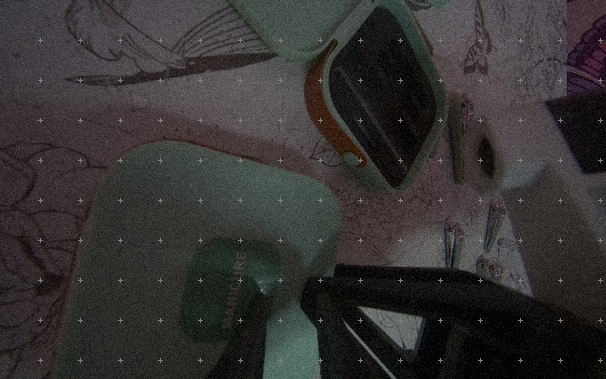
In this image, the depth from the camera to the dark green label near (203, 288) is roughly 3 in.
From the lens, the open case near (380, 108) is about 6 in away.
